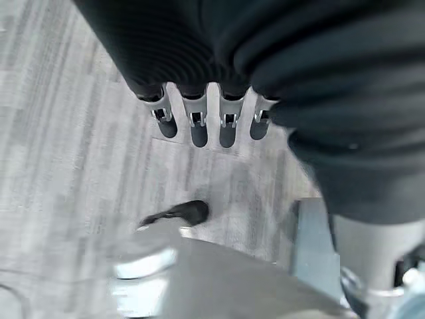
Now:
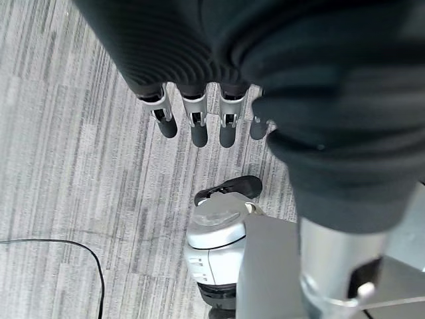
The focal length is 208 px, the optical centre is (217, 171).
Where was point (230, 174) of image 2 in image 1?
[176, 199]
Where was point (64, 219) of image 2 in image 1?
out of view
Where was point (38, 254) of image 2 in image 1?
out of view
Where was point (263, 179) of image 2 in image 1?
[209, 203]
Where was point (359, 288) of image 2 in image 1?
on the gripper
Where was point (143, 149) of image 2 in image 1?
[83, 173]
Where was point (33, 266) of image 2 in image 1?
out of view
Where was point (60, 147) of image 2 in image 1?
out of view
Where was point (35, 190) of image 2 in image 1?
out of view
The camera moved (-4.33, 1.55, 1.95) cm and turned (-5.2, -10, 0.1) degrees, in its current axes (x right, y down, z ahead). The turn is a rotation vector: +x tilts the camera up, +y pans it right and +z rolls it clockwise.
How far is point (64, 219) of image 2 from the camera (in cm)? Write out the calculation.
Match in image 1: out of view, so can't triangulate
Depth: about 52.9 cm
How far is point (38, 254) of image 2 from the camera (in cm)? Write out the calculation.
Match in image 1: out of view, so can't triangulate
Depth: about 52.7 cm
